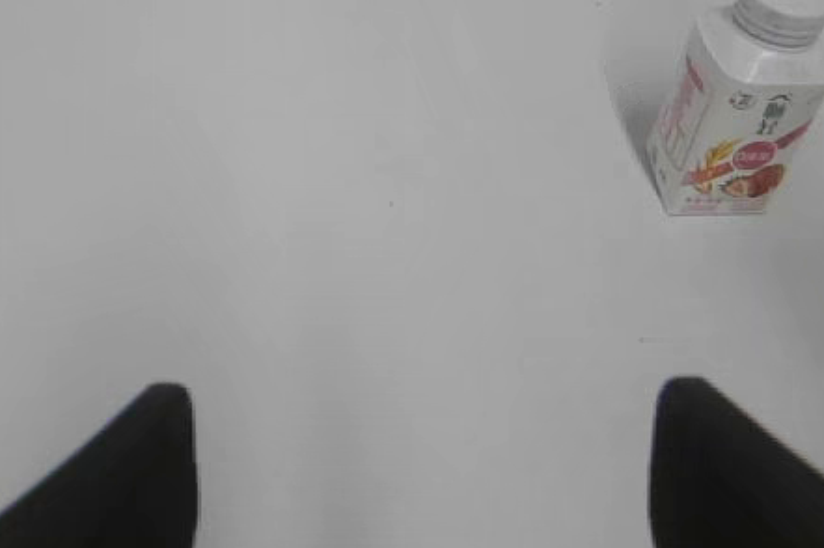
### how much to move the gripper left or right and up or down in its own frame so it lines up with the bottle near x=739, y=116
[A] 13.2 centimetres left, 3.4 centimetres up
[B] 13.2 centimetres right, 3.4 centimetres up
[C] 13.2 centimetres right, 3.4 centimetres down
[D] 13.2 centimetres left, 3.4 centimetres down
[C] 13.2 centimetres right, 3.4 centimetres down

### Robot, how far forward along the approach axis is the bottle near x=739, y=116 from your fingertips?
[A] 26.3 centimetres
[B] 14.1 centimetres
[A] 26.3 centimetres

